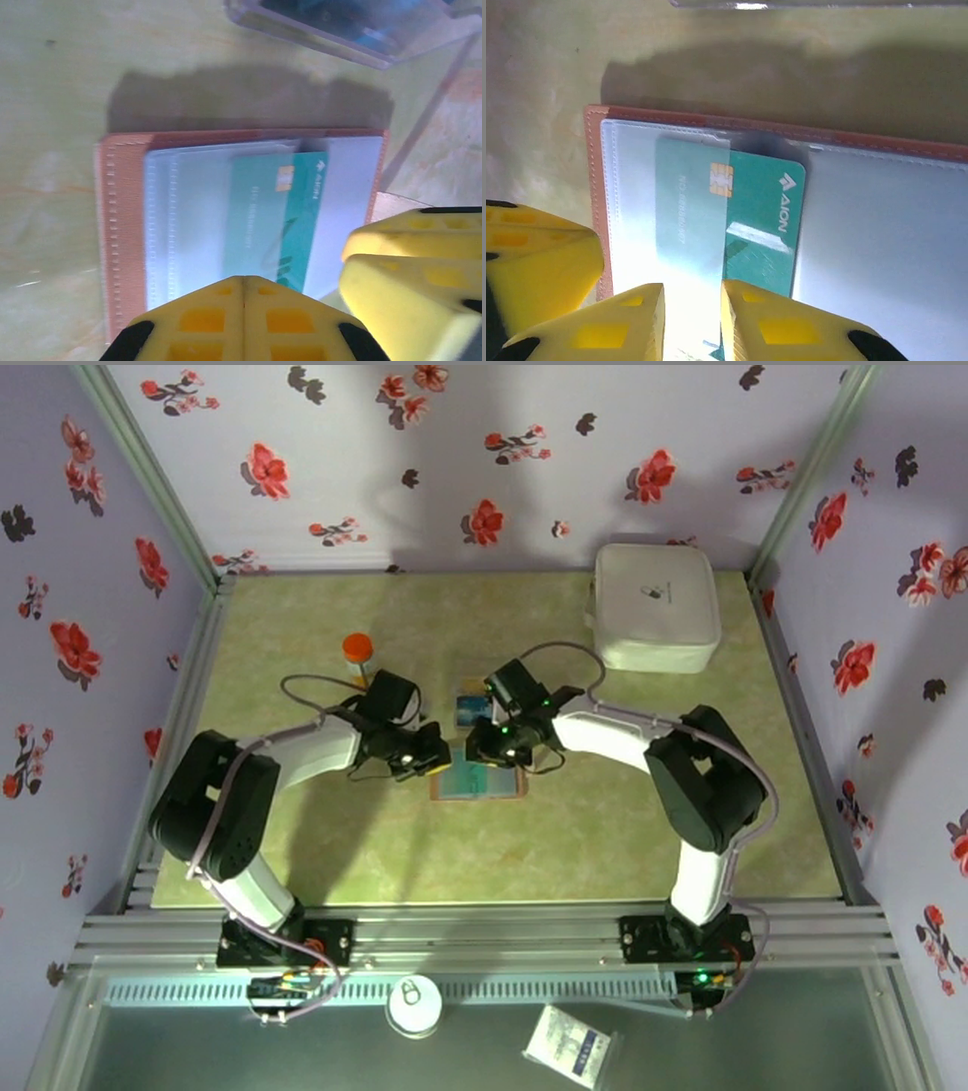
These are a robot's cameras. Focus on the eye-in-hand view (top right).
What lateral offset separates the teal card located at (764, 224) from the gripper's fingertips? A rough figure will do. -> 2 cm right
